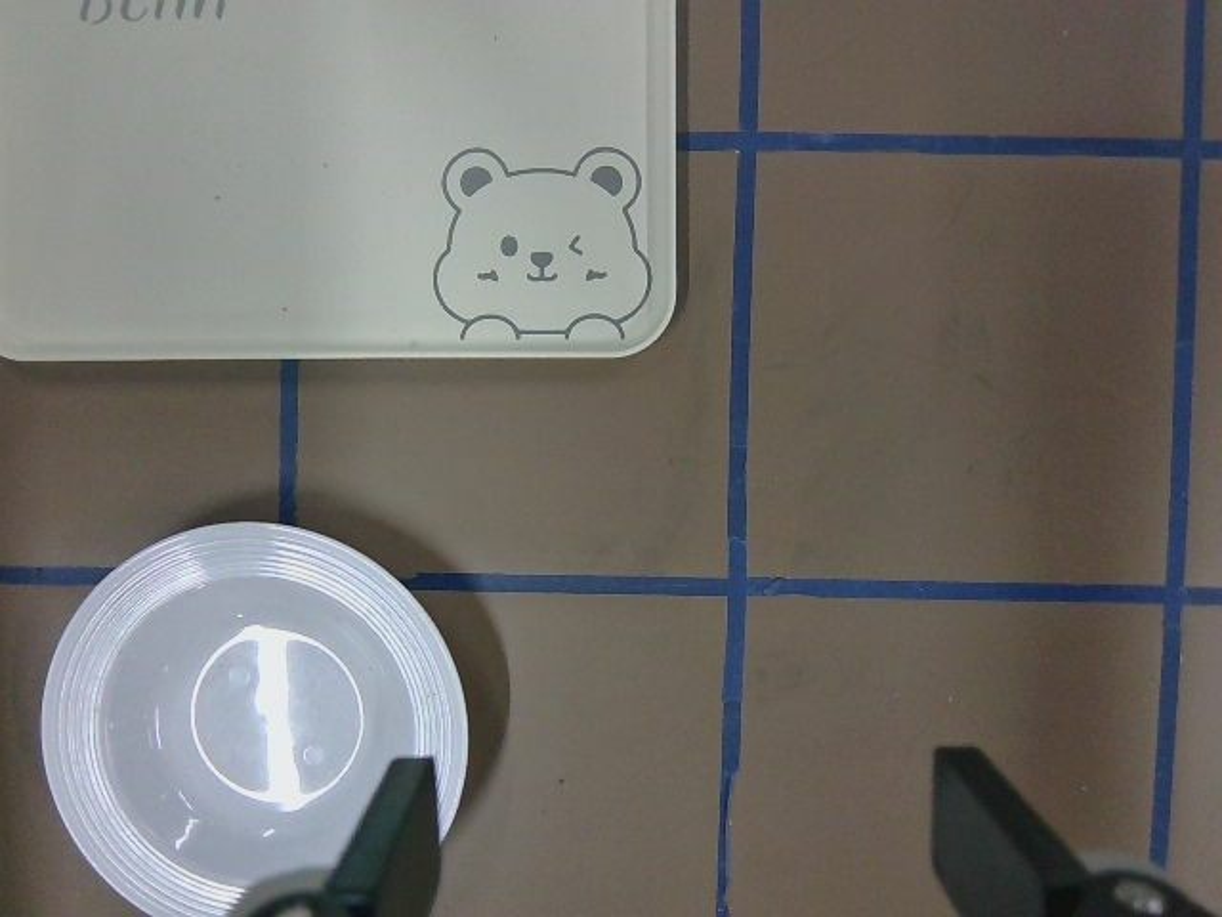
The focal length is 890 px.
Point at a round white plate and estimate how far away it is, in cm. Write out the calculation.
Pixel: (239, 682)
Edge pixels: (49, 778), (441, 639)
Size in the image = sqrt((441 - 49)**2 + (778 - 639)**2) = 416 px
Real size ~ 22.0 cm
Depth = focal length * real size / size in the image = 890 * 22.0 / 416 = 47.1 cm
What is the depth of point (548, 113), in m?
0.470
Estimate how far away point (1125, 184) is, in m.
0.469
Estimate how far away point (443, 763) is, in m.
0.461
